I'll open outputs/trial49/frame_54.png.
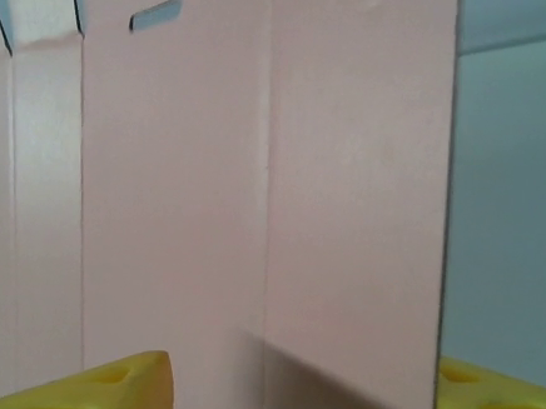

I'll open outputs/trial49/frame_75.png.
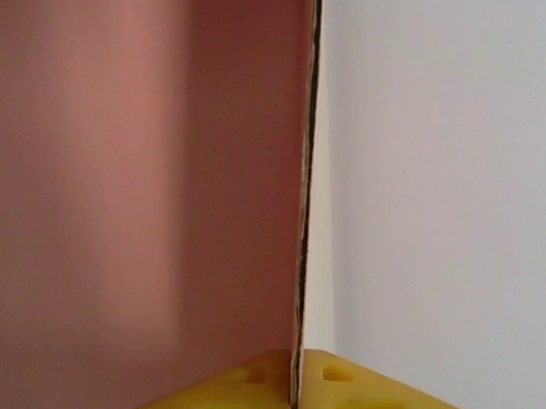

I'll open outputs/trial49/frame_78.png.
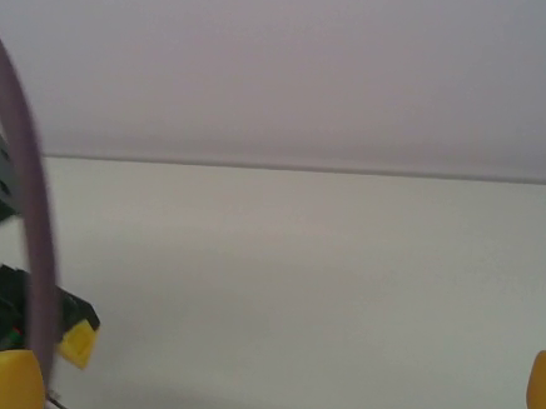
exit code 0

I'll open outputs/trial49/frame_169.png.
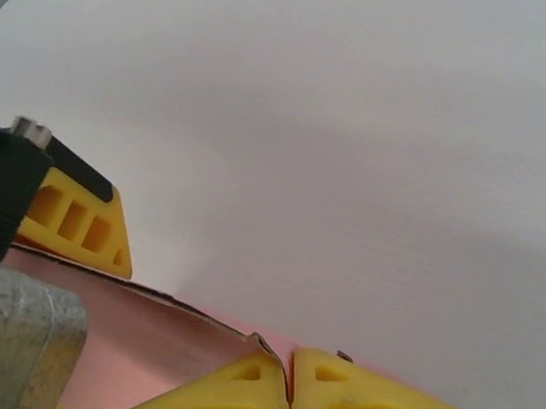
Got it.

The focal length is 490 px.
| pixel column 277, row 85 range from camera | 33.0 cm |
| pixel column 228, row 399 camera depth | 7.3 cm |
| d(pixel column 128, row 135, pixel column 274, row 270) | 17.7 cm |
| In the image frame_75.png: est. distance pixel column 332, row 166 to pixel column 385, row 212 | 8.3 cm |
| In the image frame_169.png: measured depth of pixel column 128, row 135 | 36.7 cm |
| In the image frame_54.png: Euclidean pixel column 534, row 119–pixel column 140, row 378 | 31.7 cm |
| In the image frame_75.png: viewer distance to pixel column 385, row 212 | 57.2 cm |
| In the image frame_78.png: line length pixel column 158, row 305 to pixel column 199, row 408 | 11.7 cm |
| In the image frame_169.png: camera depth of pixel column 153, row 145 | 35.0 cm |
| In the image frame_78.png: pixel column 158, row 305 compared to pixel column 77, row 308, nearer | pixel column 77, row 308 |
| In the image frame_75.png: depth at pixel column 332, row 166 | 55.7 cm |
